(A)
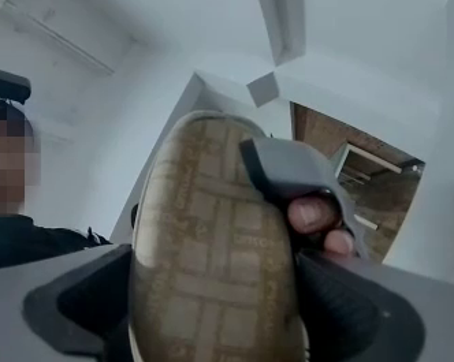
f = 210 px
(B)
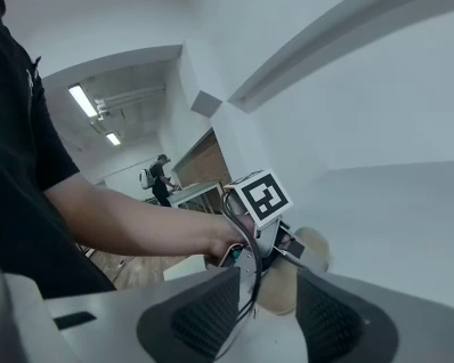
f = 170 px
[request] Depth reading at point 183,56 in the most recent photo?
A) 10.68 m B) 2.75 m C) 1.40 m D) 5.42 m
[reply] C
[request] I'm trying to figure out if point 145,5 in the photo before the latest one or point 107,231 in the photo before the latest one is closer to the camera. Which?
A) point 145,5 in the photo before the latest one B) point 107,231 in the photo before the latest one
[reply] A
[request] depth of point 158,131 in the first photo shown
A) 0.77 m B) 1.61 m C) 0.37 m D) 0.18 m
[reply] B
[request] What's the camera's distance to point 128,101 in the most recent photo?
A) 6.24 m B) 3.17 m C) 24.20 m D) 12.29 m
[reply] B
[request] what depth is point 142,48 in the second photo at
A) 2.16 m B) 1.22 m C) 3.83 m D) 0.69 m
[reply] B
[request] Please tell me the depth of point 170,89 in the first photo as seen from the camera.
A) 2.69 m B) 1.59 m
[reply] B
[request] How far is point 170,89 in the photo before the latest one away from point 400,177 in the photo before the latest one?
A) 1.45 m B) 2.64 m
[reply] B
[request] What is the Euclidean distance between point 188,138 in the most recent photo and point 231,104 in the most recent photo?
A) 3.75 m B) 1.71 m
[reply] B
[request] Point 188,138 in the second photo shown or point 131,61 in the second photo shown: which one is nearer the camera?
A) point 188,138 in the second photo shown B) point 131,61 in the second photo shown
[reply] B
